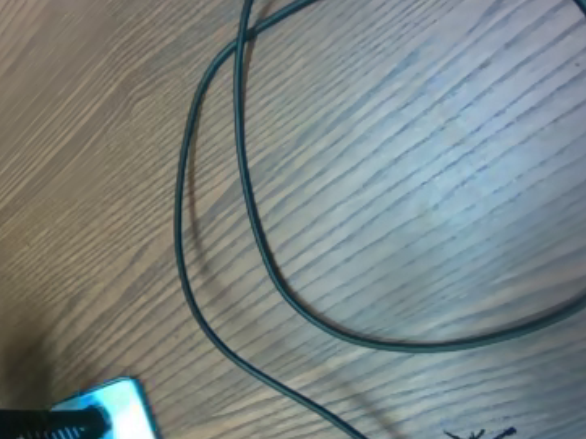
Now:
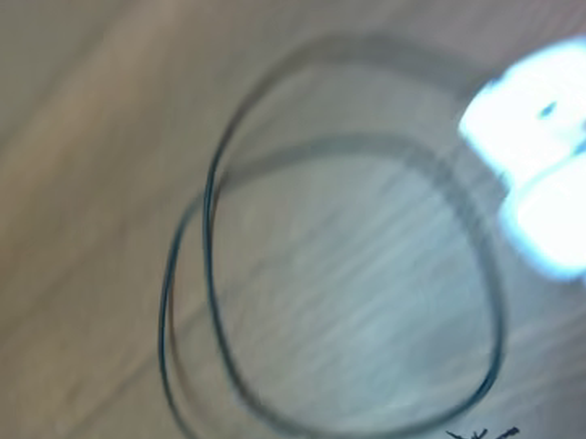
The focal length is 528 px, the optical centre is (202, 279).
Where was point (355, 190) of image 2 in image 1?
[441, 17]
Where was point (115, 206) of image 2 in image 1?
[115, 67]
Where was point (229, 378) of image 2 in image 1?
[267, 273]
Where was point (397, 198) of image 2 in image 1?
[501, 23]
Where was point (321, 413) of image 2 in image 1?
[387, 311]
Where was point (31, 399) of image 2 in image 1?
[22, 311]
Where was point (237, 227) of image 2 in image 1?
[276, 81]
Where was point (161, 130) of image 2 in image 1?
out of view
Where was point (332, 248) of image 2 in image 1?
[407, 99]
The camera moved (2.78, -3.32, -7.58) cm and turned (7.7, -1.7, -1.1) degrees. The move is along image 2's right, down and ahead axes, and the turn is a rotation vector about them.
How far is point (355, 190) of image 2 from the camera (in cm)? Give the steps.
In image 1: (441, 17)
Lens distortion: small
Without the rotation = (441, 17) rotated by (-7.7, 1.7, 1.1) degrees = (451, 102)
Shift in x = 451 − 355 = 96 px
Pixels from centre = 451 − 202 = 249 px
Depth = (focal length × move right − pixels from centre × move ahead) ÷ shift = (528 × 2.78 − 249 × (-7.58)) ÷ 96 = (1467.84 − (-1887.42)) ÷ 96 = 3355.26 ÷ 96 = 35.0 cm
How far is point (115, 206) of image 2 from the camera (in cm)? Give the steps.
In image 1: (115, 67)
Lens distortion: small
Without the rotation = (115, 67) rotated by (-7.7, 1.7, 1.1) degrees = (138, 145)
Shift in y = 145 − 206 = -61 px
Pixels from centre = 145 − 279 = -134 px
Depth = (focal length × move down − pixels from centre × move ahead) ÷ shift = (528 × (-3.32) − (-134) × (-7.58)) ÷ (-61) = (-1752.96 − 1015.72) ÷ (-61) = -2768.68 ÷ (-61) = 45.4 cm
